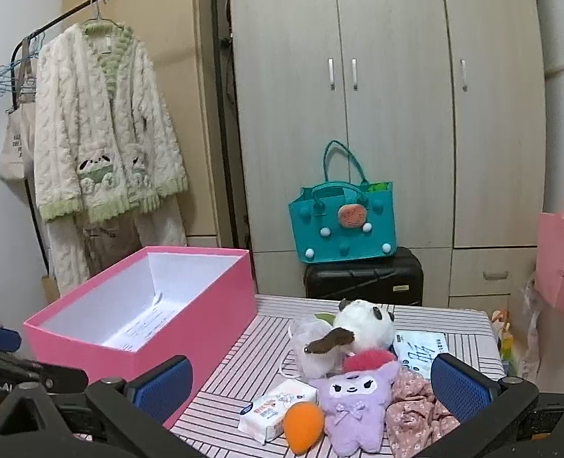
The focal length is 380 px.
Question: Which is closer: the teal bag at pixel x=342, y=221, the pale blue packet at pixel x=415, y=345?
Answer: the pale blue packet

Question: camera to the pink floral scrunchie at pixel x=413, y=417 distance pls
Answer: Depth: 11.7 inches.

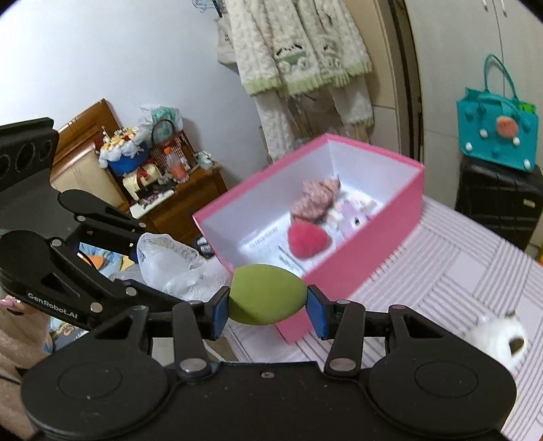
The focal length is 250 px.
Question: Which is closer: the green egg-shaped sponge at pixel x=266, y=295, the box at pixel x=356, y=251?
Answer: the green egg-shaped sponge

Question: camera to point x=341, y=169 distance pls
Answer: Depth: 17.6 inches.

